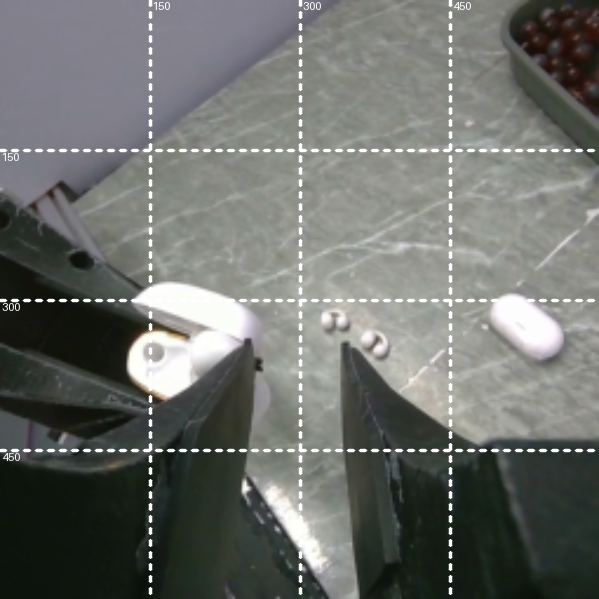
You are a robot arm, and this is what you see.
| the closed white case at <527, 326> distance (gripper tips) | 33.1 centimetres |
